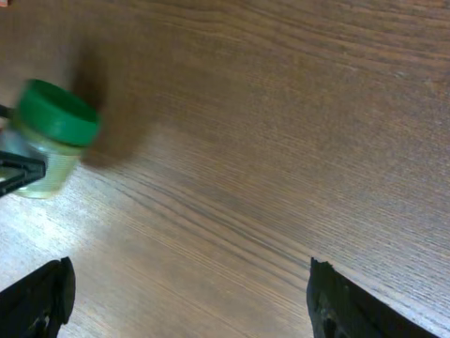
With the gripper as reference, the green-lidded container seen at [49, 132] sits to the left.
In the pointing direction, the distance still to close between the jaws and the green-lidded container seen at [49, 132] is 5.8 in.
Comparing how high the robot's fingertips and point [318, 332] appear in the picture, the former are higher.
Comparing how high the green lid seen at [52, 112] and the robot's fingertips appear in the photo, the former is higher.
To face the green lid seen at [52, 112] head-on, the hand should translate 3.8 in left and 0.6 in up.
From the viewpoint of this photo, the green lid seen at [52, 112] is 8.9 in away.
